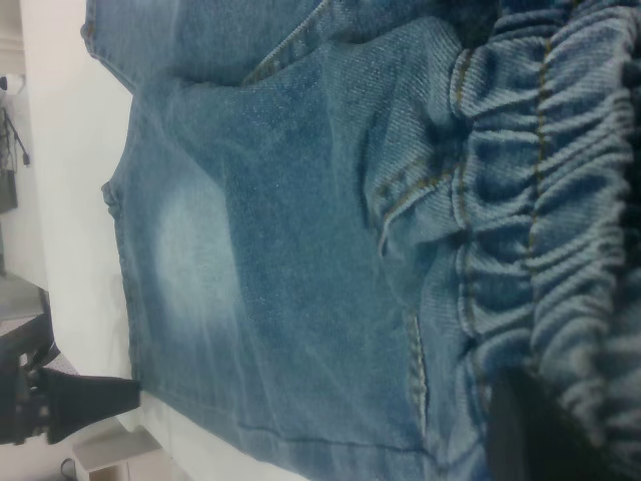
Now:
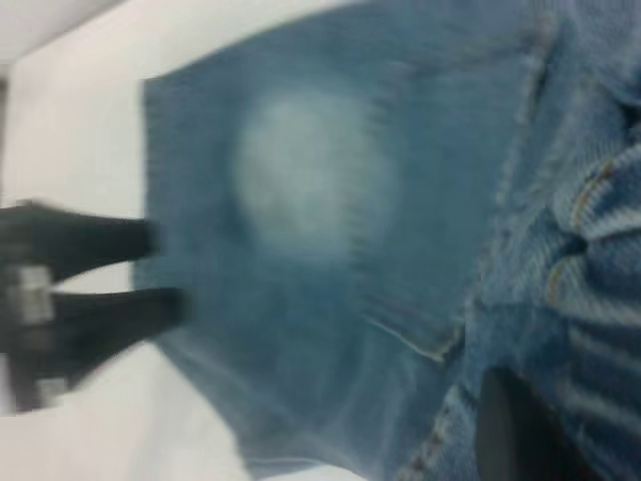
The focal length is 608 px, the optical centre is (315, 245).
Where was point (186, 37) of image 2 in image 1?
out of view
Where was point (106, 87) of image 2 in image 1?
out of view
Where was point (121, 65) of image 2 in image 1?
out of view
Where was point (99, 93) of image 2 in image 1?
out of view
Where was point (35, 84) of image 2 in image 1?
out of view
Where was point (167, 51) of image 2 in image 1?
out of view
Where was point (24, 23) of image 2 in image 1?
out of view
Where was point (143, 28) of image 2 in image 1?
out of view
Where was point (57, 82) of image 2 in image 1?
out of view
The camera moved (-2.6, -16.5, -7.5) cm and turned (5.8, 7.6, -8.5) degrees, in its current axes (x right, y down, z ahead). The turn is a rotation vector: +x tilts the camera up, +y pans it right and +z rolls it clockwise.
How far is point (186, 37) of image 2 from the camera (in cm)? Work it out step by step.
In image 1: out of view, so can't triangulate
Depth by eye ≈ 47.4 cm
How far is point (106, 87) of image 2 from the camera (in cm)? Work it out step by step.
In image 1: out of view, so can't triangulate
Depth by eye ≈ 59.9 cm
